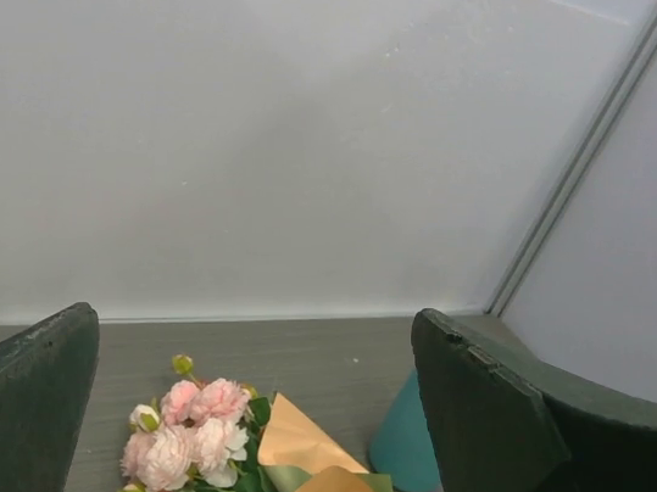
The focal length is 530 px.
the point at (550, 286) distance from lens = 106.6 centimetres.
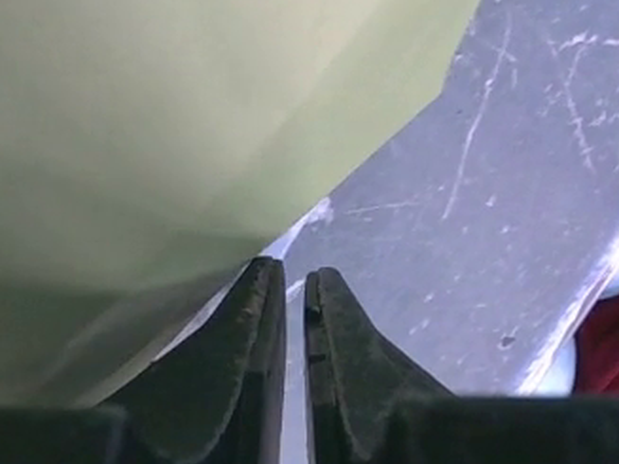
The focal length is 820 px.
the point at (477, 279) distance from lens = 27.5 centimetres.
